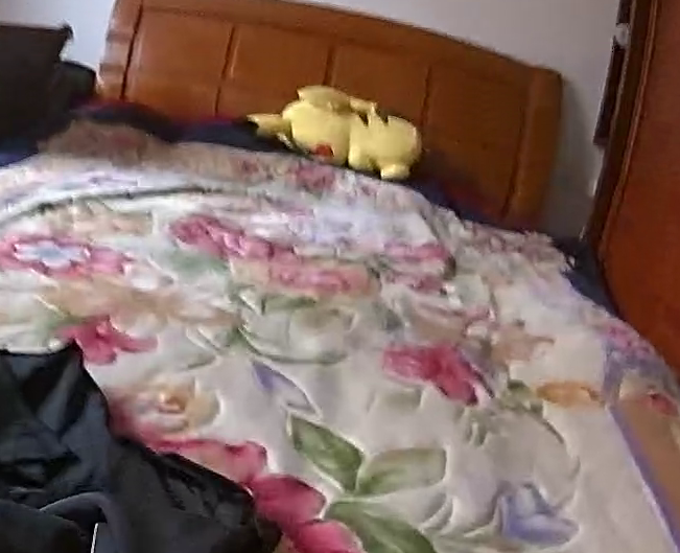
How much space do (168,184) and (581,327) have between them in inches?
33.64

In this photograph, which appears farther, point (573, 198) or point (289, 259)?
point (573, 198)

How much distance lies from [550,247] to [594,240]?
12.1cm

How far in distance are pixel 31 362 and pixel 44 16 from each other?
1.897 meters

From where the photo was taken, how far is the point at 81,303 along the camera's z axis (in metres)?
0.622

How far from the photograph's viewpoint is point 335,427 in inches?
20.53

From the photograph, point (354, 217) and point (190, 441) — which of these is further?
point (354, 217)

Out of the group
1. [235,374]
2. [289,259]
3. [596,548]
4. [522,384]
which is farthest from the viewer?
[289,259]

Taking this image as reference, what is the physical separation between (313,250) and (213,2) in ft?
3.772

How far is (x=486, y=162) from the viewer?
6.047 feet

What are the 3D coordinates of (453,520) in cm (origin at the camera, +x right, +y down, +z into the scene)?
(8.8, 16.6, 43.3)

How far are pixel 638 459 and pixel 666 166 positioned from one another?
3.013 ft

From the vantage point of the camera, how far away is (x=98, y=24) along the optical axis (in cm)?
191.7

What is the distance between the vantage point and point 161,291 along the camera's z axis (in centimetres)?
71.1

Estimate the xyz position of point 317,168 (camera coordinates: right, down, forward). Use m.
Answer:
(-0.050, -0.272, 1.629)

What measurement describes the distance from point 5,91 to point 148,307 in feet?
3.396

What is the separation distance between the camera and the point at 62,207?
94.1cm

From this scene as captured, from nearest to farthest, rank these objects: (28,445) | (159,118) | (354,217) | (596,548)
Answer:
(28,445) < (596,548) < (354,217) < (159,118)

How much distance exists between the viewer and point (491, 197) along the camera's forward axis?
1.852 m

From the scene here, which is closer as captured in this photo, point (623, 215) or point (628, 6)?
point (623, 215)

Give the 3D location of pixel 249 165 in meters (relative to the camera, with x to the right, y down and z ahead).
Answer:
(-0.212, -0.270, 1.549)

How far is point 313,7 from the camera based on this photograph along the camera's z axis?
1827 millimetres

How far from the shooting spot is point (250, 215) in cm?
119.9
